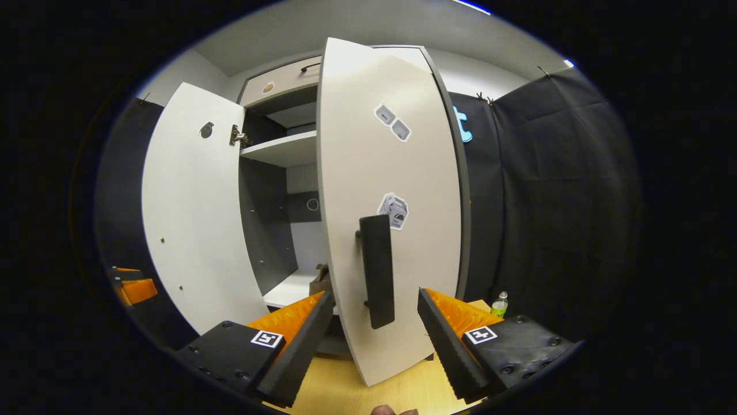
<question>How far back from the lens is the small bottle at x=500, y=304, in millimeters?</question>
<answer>488 millimeters, roughly.</answer>
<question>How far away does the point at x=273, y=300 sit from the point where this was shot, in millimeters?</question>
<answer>Roughly 400 millimeters from the viewpoint.</answer>
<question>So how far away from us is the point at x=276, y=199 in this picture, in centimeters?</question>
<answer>Its depth is about 56.8 centimeters.</answer>
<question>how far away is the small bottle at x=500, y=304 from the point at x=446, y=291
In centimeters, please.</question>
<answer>~43.6 centimeters</answer>
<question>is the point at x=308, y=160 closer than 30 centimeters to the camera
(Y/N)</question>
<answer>N</answer>
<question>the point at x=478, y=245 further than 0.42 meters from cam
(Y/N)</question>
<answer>Y</answer>
